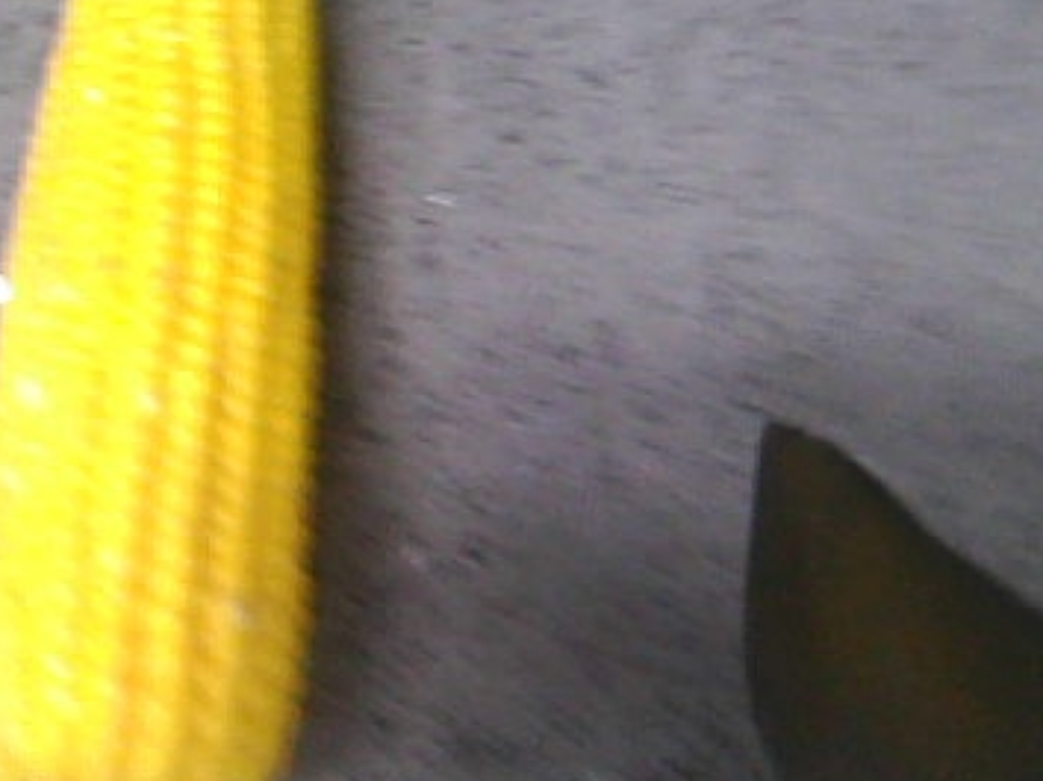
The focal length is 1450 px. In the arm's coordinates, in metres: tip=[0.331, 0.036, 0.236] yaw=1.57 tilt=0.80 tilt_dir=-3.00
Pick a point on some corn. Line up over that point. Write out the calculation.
Corn: at (134, 605)
Where the gripper would land: (483, 724)
Gap right in the picture: about -0.044 m
Gap up in the picture: about 0.013 m
Picture right, in the arm's axes = (cos(yaw), sin(yaw)) = (cos(1.57), sin(1.57)) = (0.001, 1.000)
Picture up, in the arm's axes = (-sin(yaw), cos(yaw)) = (-1.000, 0.001)
Move = gap right * picture right + gap up * picture up = -0.044 * (0.001, 1.000) + 0.013 * (-1.000, 0.001) = (-0.013, -0.044) m
New position = tip + move = (0.331, 0.036) + (-0.013, -0.044) = (0.318, -0.008) m
Distance to move = sqrt((-0.013)^2 + (-0.044)^2) = 0.046 m
Lined up before the move (within 0.02 m)? 0.046 >= 0.02, so no
